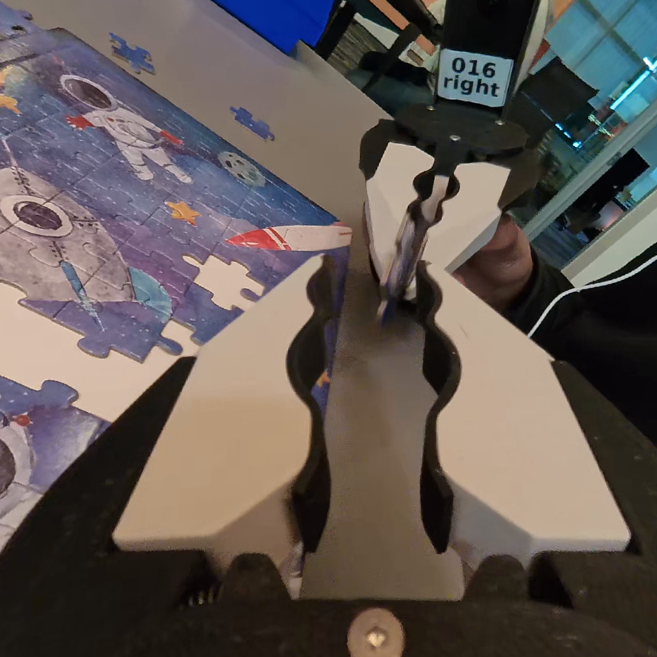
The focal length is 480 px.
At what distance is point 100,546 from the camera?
0.222 feet

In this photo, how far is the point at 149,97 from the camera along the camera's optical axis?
0.31m

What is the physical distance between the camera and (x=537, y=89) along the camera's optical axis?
206.0 centimetres

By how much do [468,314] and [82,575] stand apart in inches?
3.18

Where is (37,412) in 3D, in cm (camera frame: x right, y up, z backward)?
(-8.2, -2.4, -15.0)

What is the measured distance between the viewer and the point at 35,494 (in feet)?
0.45

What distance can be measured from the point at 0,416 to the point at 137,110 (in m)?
0.21

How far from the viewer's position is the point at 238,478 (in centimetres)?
7.4

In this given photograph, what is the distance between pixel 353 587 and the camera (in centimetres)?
17.0

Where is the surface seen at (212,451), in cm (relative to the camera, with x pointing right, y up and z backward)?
(-1.7, -1.9, -7.9)

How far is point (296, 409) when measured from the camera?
0.09m

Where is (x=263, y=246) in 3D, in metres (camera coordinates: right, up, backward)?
(-0.034, 0.047, -0.274)

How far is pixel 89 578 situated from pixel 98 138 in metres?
0.24

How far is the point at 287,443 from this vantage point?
79 millimetres

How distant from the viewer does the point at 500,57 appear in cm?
23.3
